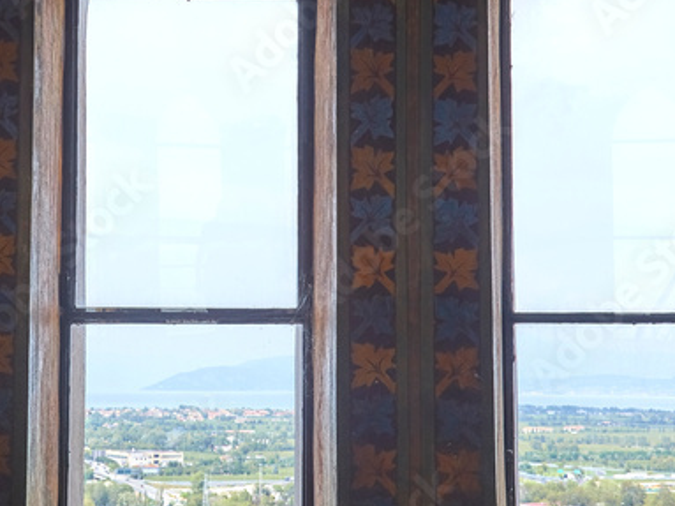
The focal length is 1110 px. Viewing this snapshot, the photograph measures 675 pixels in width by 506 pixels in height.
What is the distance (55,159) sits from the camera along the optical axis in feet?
10.2

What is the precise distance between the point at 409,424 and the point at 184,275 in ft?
2.68

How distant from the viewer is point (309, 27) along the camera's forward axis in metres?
3.35

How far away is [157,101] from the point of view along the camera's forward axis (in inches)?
130

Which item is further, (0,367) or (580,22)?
(580,22)

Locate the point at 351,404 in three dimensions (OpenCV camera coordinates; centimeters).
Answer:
(3, 39, 291)

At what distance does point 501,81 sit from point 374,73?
0.52 m

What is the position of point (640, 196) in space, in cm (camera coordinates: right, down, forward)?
(85, -16, 328)

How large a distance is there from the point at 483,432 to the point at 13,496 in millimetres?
1219

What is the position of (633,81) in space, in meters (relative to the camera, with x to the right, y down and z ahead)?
(0.84, -0.49, 3.31)

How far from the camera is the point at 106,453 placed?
3.21 m

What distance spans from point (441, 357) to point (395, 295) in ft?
0.65

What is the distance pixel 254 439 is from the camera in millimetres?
3238

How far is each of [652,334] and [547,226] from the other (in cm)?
42

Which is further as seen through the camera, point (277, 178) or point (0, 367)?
point (277, 178)

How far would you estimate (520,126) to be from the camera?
3.33m

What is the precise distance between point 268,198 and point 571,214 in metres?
0.87

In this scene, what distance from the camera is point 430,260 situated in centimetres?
292

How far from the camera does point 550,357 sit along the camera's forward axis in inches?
128

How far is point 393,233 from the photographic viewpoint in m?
2.93
